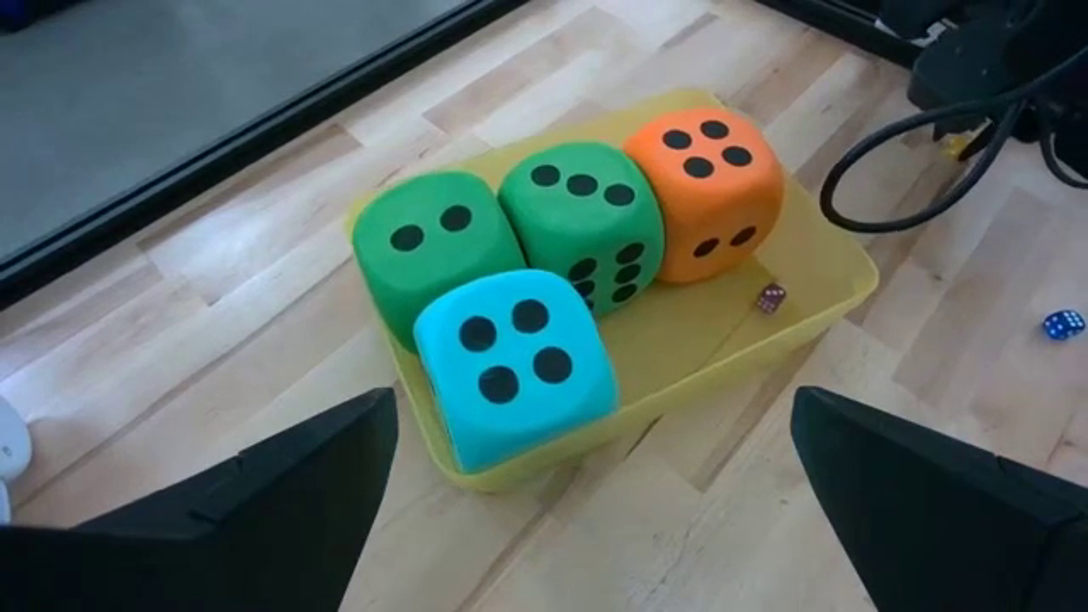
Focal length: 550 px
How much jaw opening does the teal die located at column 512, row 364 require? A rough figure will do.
77 millimeters

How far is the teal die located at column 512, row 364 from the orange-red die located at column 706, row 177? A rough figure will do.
157 millimeters

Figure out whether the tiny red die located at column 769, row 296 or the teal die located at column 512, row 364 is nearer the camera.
The teal die

